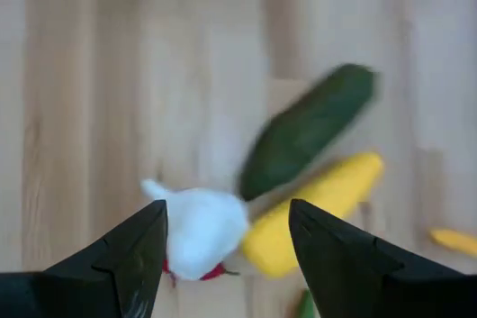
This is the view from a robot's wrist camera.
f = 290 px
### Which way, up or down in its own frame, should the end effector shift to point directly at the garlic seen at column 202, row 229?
down

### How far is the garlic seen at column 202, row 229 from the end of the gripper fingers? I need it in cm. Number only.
5.7

